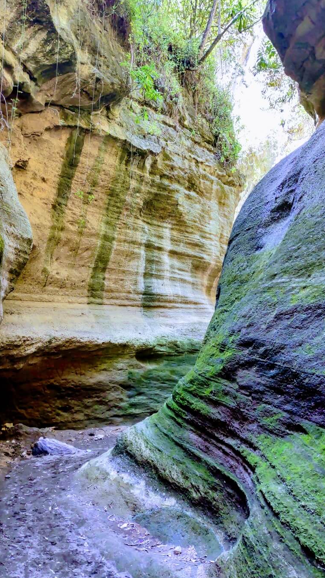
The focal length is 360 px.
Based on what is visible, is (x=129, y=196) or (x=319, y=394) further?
(x=129, y=196)

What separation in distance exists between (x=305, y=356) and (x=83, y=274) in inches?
186

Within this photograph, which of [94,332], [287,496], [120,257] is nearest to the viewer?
[287,496]

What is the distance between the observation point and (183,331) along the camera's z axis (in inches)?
275

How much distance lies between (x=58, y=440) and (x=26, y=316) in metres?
1.78

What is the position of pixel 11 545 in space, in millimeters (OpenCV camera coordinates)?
(-1022, 1738, 2423)

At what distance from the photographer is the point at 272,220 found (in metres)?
3.95

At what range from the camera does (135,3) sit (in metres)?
6.48

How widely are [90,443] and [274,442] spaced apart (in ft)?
11.4

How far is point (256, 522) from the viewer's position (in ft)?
6.23

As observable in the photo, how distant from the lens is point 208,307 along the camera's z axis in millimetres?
8378

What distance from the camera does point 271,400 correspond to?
2355 millimetres

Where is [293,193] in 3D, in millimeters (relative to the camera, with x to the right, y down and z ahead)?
(1374, -994, 3800)

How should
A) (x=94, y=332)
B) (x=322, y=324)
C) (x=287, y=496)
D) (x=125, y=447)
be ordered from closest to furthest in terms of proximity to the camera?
(x=287, y=496)
(x=322, y=324)
(x=125, y=447)
(x=94, y=332)

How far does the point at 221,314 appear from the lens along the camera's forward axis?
3.60 metres

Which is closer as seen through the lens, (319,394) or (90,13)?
(319,394)

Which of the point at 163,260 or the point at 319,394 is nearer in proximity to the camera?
the point at 319,394

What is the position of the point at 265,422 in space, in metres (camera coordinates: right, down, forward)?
(0.66, 0.86, 2.31)

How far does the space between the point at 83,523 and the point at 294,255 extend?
8.74ft

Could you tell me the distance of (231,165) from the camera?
9.50 m

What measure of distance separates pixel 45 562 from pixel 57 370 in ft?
10.9

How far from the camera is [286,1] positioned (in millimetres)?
4847

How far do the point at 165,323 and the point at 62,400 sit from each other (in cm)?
243
